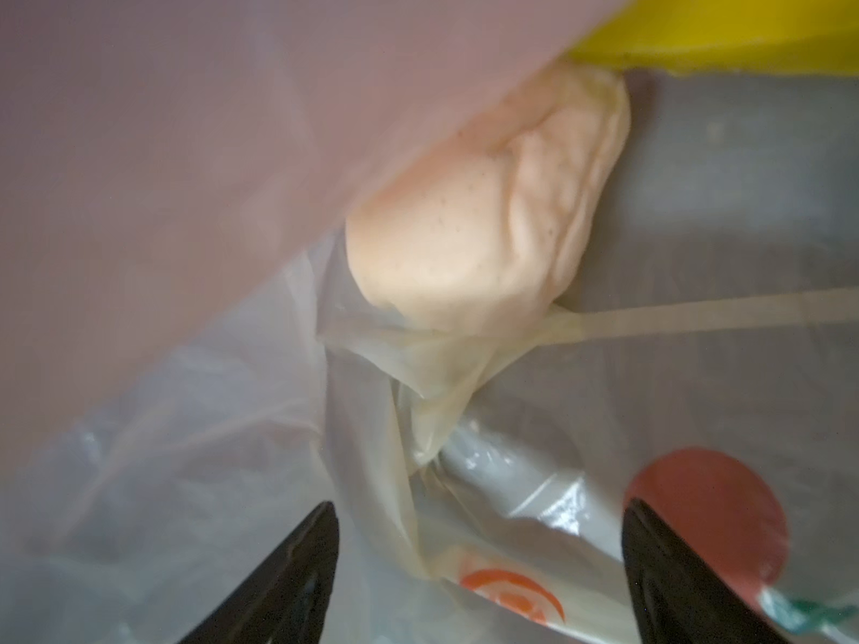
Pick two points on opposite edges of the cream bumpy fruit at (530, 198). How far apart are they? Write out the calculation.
Actual size: about 7.7 cm
Edge pixels: (394, 307), (629, 120)
Size in pixels = sqrt((629 - 394)^2 + (307 - 120)^2) = 300 px
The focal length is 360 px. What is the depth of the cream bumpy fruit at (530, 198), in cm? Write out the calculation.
Distance = focal length * actual size / size in pixels = 360 * 7.7 / 300 = 9.2 cm
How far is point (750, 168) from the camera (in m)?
0.101
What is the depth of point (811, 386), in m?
0.097
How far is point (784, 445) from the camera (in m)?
0.100
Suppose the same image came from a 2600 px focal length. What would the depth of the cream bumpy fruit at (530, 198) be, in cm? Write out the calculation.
Distance = focal length * actual size / size in pixels = 2600 * 7.7 / 300 = 66.7 cm
